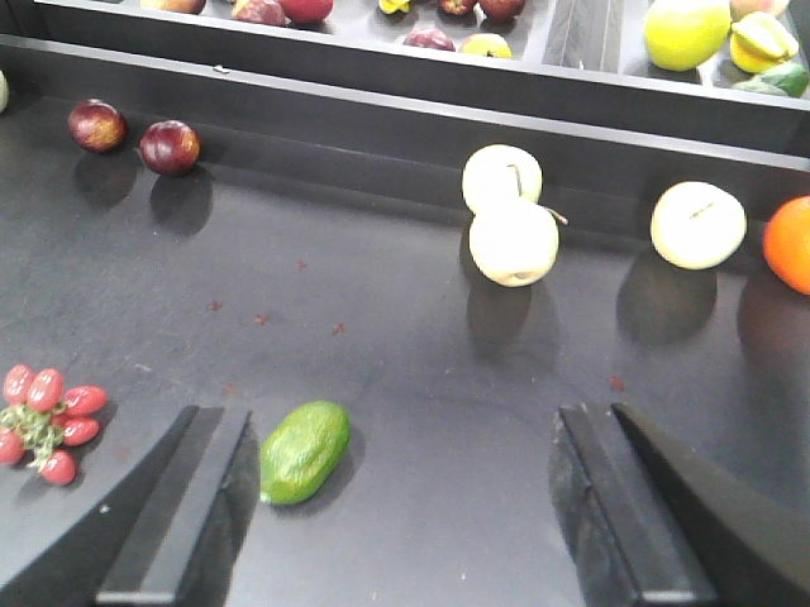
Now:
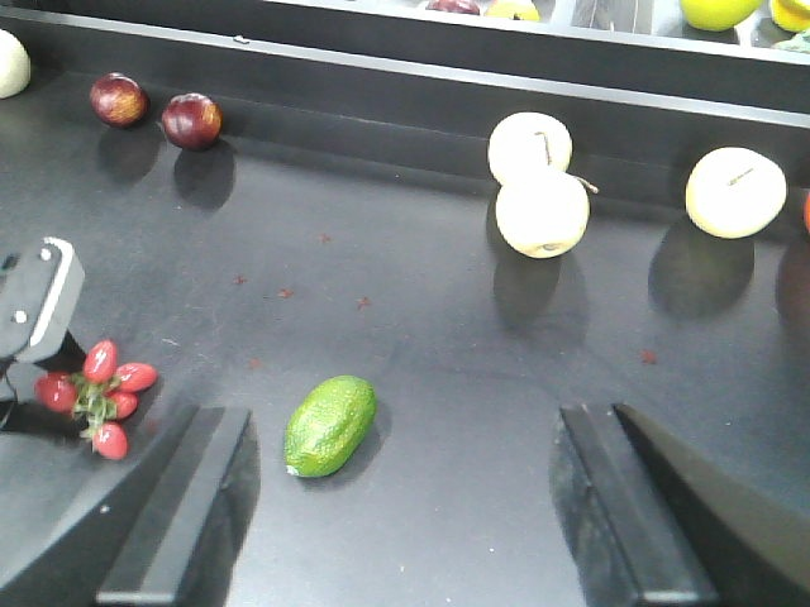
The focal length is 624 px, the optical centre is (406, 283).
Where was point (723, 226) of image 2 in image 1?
[687, 258]
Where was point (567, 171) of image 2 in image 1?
[538, 202]
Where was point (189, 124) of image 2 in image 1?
[167, 151]
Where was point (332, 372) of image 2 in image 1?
[306, 398]
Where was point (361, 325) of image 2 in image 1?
[336, 351]
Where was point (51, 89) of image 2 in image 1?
[28, 113]
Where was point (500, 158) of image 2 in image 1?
[473, 189]
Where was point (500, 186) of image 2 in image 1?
[473, 216]
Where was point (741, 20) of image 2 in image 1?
[702, 61]
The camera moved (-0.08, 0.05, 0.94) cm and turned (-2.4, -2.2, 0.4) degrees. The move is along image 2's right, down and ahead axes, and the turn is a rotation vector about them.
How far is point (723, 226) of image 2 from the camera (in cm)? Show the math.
Match in image 1: (687, 258)
Lens distortion: small
Without the rotation = (687, 258) rotated by (2.4, 2.2, -0.4) degrees = (717, 229)
Parallax in x = 717 - 723 = -6 px, too small to triangulate
Depth ≈ 58.4 cm
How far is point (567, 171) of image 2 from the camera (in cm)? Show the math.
Match in image 1: (538, 202)
Lens distortion: small
Without the rotation = (538, 202) rotated by (2.4, 2.2, -0.4) degrees = (564, 173)
Parallax in x = 564 - 567 = -3 px, too small to triangulate
Depth ≈ 69.3 cm
